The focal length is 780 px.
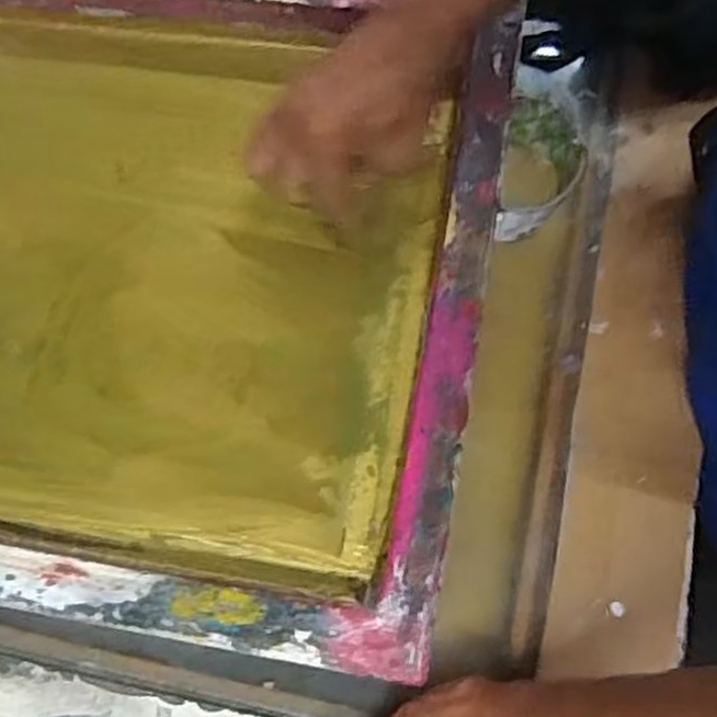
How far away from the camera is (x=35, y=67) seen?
516 millimetres

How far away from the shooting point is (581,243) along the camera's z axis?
1.779 feet

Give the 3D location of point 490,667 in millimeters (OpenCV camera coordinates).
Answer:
(79, 193, 498)

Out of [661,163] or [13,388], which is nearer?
[13,388]

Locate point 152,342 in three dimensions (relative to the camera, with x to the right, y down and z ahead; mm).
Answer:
(-128, -9, 470)

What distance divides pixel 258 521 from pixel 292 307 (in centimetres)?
13.0

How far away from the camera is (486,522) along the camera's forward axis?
523mm

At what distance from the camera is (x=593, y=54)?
0.559m

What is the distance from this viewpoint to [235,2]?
496 mm

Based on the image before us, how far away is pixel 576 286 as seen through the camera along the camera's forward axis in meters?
0.539

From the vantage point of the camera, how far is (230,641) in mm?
386

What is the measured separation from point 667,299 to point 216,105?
1.042 feet

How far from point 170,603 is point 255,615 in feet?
0.147

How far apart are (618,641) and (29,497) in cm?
35.8

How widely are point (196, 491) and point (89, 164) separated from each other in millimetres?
229

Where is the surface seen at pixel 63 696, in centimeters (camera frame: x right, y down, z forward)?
(-17.5, 20.0, 43.7)

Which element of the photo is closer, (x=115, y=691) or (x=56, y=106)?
(x=115, y=691)

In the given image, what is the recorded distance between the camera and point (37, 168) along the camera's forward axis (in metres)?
0.502

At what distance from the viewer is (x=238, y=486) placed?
1.466ft

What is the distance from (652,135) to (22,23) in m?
0.437

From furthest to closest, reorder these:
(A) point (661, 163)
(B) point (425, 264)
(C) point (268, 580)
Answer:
(A) point (661, 163)
(B) point (425, 264)
(C) point (268, 580)

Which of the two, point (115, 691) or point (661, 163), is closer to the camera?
point (115, 691)

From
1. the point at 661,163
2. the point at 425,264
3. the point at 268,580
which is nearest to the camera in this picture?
the point at 268,580
